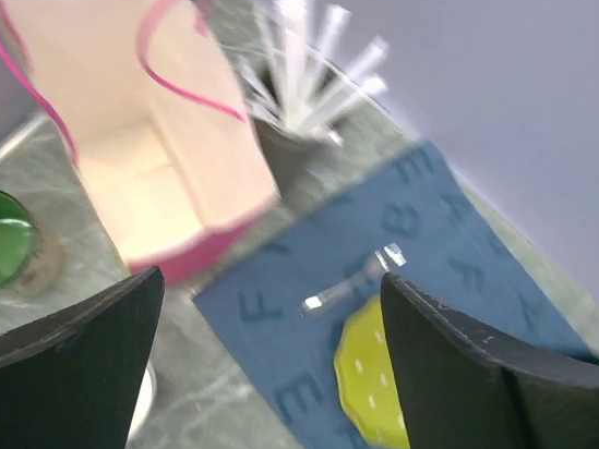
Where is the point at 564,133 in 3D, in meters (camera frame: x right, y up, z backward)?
(0.322, 0.110, -0.524)

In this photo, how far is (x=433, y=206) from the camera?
2.127ft

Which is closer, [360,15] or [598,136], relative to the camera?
[598,136]

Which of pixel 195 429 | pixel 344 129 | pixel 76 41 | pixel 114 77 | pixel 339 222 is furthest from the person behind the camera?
pixel 344 129

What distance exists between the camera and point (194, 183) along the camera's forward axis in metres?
0.509

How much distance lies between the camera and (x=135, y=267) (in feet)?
0.828

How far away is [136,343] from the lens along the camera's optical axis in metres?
0.123

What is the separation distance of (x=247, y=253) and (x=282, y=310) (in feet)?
0.278

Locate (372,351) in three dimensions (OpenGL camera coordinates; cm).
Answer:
(9.6, -16.7, -56.2)

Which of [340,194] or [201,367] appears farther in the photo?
[340,194]

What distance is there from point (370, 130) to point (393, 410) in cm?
39.9

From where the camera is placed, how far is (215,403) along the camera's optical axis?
0.499 metres

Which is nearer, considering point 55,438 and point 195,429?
point 55,438

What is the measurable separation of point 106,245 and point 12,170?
0.466 ft

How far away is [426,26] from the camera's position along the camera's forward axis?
0.525m

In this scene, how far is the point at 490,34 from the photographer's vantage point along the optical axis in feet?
1.594

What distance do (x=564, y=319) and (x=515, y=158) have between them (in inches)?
11.13

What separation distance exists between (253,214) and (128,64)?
0.805 feet

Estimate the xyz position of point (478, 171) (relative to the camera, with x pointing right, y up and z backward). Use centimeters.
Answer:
(27.4, 8.1, -66.0)

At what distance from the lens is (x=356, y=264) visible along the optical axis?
58.9 cm

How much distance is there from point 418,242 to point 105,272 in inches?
16.70

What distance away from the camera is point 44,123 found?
1.744 feet

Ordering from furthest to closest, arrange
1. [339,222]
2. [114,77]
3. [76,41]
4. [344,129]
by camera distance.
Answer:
1. [344,129]
2. [339,222]
3. [114,77]
4. [76,41]
